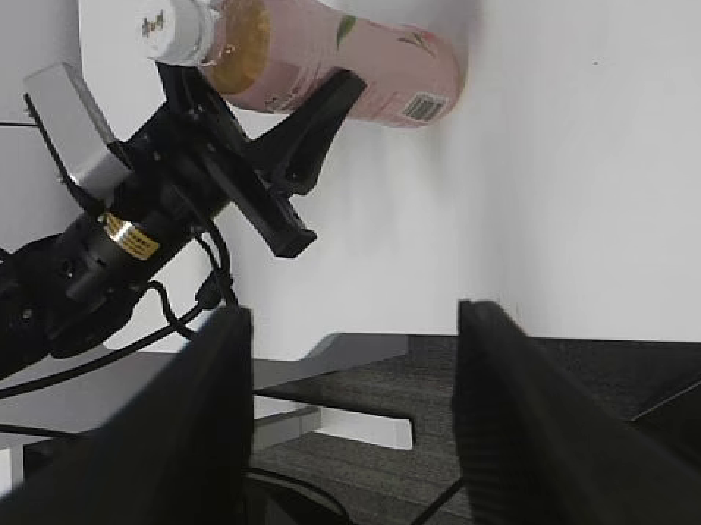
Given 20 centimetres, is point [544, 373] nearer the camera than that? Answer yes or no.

Yes.

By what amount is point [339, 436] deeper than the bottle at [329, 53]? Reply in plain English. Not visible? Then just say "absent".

Roughly 129.2 centimetres farther from the camera.

